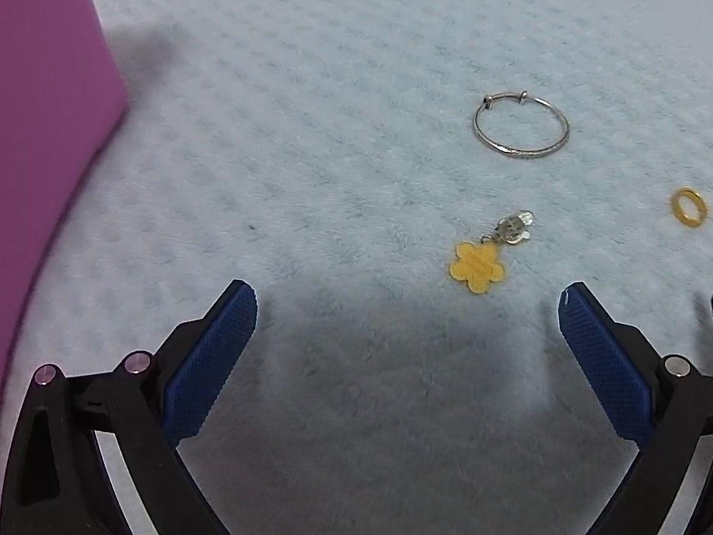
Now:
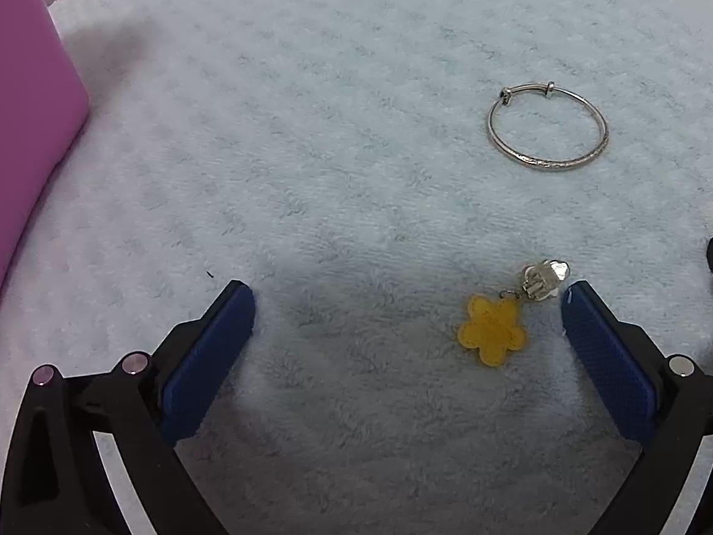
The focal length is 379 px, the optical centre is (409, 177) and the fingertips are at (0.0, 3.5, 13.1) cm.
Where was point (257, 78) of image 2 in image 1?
[286, 81]
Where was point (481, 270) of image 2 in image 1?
[467, 224]
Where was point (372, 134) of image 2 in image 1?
[385, 128]
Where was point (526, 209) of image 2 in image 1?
[503, 183]
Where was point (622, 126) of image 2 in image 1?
[581, 126]
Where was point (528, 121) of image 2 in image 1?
[505, 121]
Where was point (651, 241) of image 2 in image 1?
[604, 209]
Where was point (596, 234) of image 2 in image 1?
[558, 202]
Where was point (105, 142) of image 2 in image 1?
[147, 132]
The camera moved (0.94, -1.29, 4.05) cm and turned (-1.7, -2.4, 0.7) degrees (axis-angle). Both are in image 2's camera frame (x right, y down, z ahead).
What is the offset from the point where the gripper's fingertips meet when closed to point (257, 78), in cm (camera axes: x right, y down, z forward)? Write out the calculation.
In image 1: (286, 81)
Lens distortion: too large to triangulate
Estimated depth ≈ 16.3 cm
Right of the camera ≈ -7.1 cm
Down from the camera ≈ -4.7 cm
From the fingertips = (right, down, depth) − fingertips = (-7.1, -4.7, 16.3) − (0.0, 3.5, 13.1) = (-7.1, -8.2, 3.2) cm
Between the fingers? no
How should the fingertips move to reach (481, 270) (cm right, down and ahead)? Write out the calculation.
In image 1: (467, 224)
Lens distortion: small
Without the rotation = (467, 224) rotated by (1.7, 2.4, -0.7) degrees = (484, 212)
Parallax in y = 212 − 270 = -58 px
Pixels from centre = 212 − 177 = 35 px
Depth = (focal length × move down − pixels from centre × move ahead) / parallax = (379 × (-1.29) − 35 × 4.05) / (-58) = (-488.91 − 141.75) / (-58) = -630.66 / (-58) = 10.9 cm
Right of the camera = (x − centre x) × depth / focal length = (481 − 409) × 10.9 / 379 = 2.1 cm
Down from the camera = (y − centre y) × depth / focal length = (270 − 177) × 10.9 / 379 = 2.7 cm
From the fingertips = (right, down, depth) − fingertips = (2.1, 2.7, 10.9) − (0.0, 3.5, 13.1) = (2.1, -0.8, -2.2) cm
Between the fingers? maybe
